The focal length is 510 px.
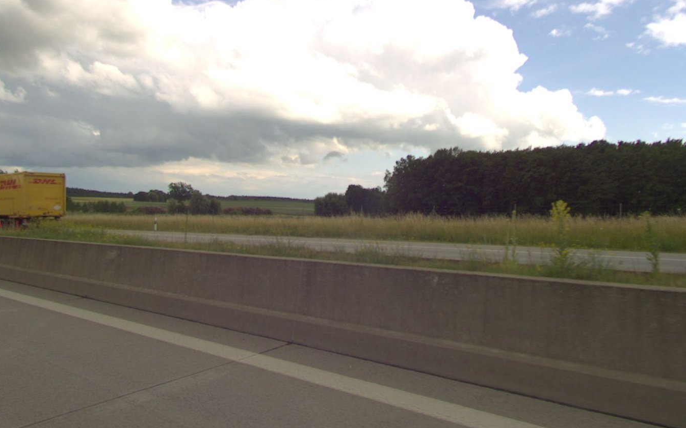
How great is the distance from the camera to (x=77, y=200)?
98.7ft

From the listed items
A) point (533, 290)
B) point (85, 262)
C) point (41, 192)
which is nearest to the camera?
point (533, 290)

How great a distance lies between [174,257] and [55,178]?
26494 mm

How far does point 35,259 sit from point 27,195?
23083 millimetres

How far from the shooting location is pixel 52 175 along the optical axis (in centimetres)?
2877

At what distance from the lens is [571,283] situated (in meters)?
4.07

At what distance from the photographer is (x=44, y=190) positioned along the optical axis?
28460mm

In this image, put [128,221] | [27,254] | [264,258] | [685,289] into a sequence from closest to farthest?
[685,289], [264,258], [27,254], [128,221]

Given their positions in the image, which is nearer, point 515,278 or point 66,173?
point 515,278

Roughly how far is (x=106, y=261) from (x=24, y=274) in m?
3.20

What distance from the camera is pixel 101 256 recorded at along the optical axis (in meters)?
8.30

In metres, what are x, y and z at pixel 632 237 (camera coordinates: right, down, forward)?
(12.84, 1.00, 23.63)

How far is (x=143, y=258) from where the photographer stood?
750cm

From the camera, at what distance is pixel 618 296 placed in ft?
12.8

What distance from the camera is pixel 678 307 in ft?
12.1

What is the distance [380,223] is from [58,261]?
2342 centimetres

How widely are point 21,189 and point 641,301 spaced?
111ft

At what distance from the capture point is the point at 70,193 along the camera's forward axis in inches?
1171

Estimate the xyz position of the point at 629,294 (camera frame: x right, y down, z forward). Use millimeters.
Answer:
(2062, 565, 3848)

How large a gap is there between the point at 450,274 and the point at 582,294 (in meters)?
1.08

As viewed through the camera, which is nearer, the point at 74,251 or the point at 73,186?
the point at 74,251

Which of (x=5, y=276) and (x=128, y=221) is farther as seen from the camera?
(x=128, y=221)

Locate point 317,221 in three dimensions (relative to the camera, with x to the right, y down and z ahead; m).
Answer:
(-1.87, 0.52, 35.94)
